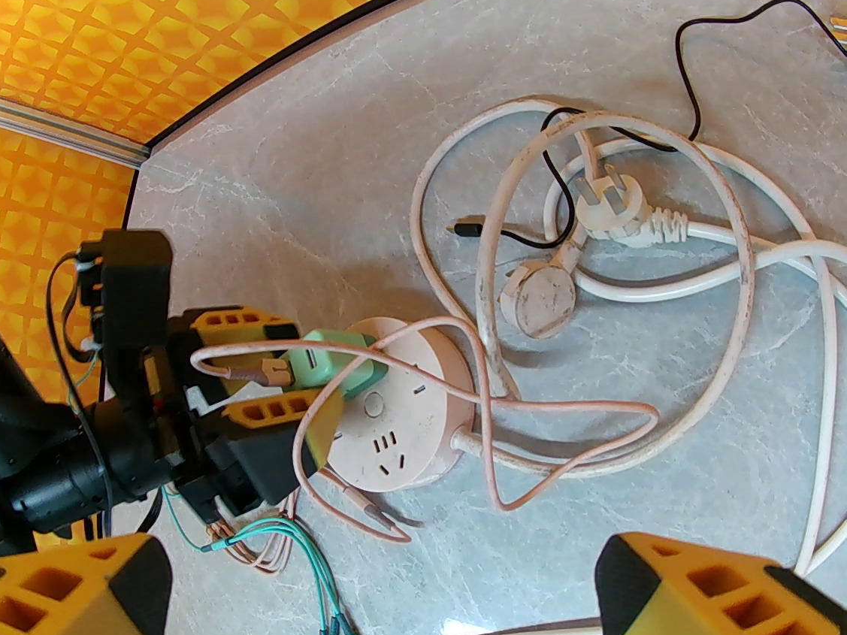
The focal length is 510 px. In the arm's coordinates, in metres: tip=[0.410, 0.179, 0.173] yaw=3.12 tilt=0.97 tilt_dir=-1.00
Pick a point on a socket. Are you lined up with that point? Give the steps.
Socket: at (403, 434)
Spot straight below the gripper: (598, 480)
Error right in the image ~ -0.098 m
Error up in the image ~ 0.029 m
Image right, in the arm's axes = (cos(yaw), sin(yaw)) = (cos(3.12), sin(3.12)) = (-1.000, 0.022)
Image up, in the arm's axes = (-sin(yaw), cos(yaw)) = (-0.022, -1.000)
Move = error right * image right + error up * image up = -0.098 * (-1.000, 0.022) + 0.029 * (-0.022, -1.000) = (0.097, -0.031) m
Goal = tip + move = (0.410, 0.179) + (0.097, -0.031) = (0.507, 0.148) m
Length of the move = sqrt(0.097**2 + (-0.031)**2) = 0.102 m
Lined up (within 0.02 m)? 0.102 >= 0.02, so no
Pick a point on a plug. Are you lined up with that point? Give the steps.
Plug: at (336, 359)
Spot straight below the gripper: (598, 480)
Error right in the image ~ -0.118 m
Error up in the image ~ 0.068 m
Image right, in the arm's axes = (cos(yaw), sin(yaw)) = (cos(3.12), sin(3.12)) = (-1.000, 0.022)
Image up, in the arm's axes = (-sin(yaw), cos(yaw)) = (-0.022, -1.000)
Move = error right * image right + error up * image up = -0.118 * (-1.000, 0.022) + 0.068 * (-0.022, -1.000) = (0.117, -0.071) m
Goal = tip + move = (0.410, 0.179) + (0.117, -0.071) = (0.527, 0.108) m
Length of the move = sqrt(0.117**2 + (-0.071)**2) = 0.137 m
Lined up (within 0.02 m)? 0.137 >= 0.02, so no
